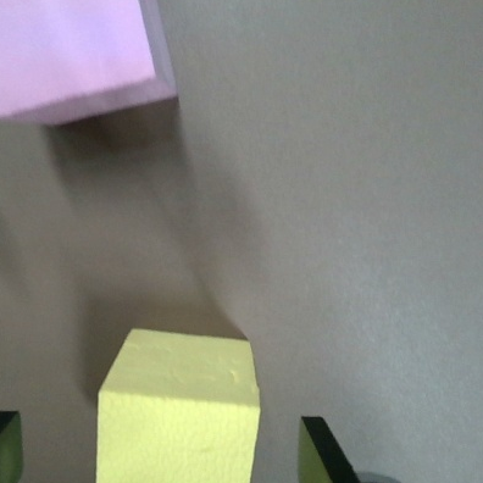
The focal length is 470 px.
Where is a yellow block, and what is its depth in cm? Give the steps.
Pixel: (177, 433)
Opposite edges: (98, 424), (255, 443)
Size in pixels = √((255 - 98)² + (443 - 424)²) = 158 px
True size ≈ 5.8 cm
Distance = focal length · true size / size in pixels = 470 · 5.8 / 158 = 17.3 cm
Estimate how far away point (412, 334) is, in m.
0.220
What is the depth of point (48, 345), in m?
0.238
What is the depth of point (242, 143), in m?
0.207
